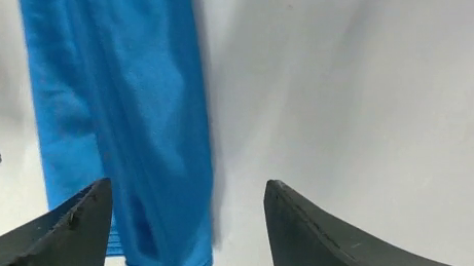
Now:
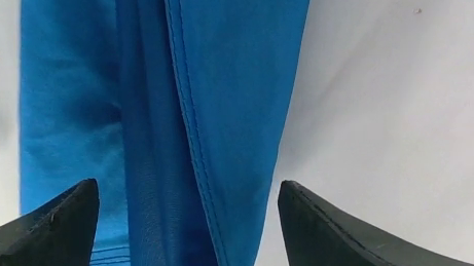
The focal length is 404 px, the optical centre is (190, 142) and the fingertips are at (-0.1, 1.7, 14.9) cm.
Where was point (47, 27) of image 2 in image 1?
[40, 70]
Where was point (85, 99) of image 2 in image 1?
[72, 116]
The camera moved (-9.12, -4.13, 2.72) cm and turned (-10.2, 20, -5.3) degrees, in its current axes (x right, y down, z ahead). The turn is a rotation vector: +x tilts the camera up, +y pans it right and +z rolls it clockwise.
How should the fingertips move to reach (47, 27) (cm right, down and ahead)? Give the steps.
Same point in image 1: (40, 70)
Lens distortion: small
Corrected for the turn = (40, 70) rotated by (10.2, -20, 5.3) degrees = (-156, -61)
Disparity in x = -156 - 47 = -203 px
Pixels from centre = -156 - 190 = -346 px
Depth = (focal length × move right - pixels from centre × move ahead) / disparity = (404 × (-9.12) - (-346) × 2.72) / (-203) = (-3684.48 - (-941.12)) / (-203) = -2743.36 / (-203) = 13.5 cm
Right of the camera = (x - centre x) × depth / focal length = (47 - 190) × 13.5 / 404 = -4.8 cm
Down from the camera = (y - centre y) × depth / focal length = (27 - 142) × 13.5 / 404 = -3.8 cm
Offset = (right, down, depth) - fingertips = (-4.8, -3.8, 13.5) - (-0.1, 1.7, 14.9) = (-4.7, -5.5, -1.4) cm
Would the fingertips close on that exact spot? no
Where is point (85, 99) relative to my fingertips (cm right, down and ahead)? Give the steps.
Same point in image 1: (72, 116)
Lens distortion: small
Corrected for the turn = (72, 116) rotated by (10.2, -20, 5.3) degrees = (-107, 8)
Disparity in x = -107 - 85 = -192 px
Pixels from centre = -107 - 190 = -297 px
Depth = (focal length × move right - pixels from centre × move ahead) / disparity = (404 × (-9.12) - (-297) × 2.72) / (-192) = (-3684.48 - (-807.84)) / (-192) = -2876.64 / (-192) = 15.0 cm
Right of the camera = (x - centre x) × depth / focal length = (85 - 190) × 15.0 / 404 = -3.9 cm
Down from the camera = (y - centre y) × depth / focal length = (99 - 142) × 15.0 / 404 = -1.6 cm
Offset = (right, down, depth) - fingertips = (-3.9, -1.6, 15.0) - (-0.1, 1.7, 14.9) = (-3.8, -3.3, 0.1) cm
Would the fingertips close on that exact spot? no
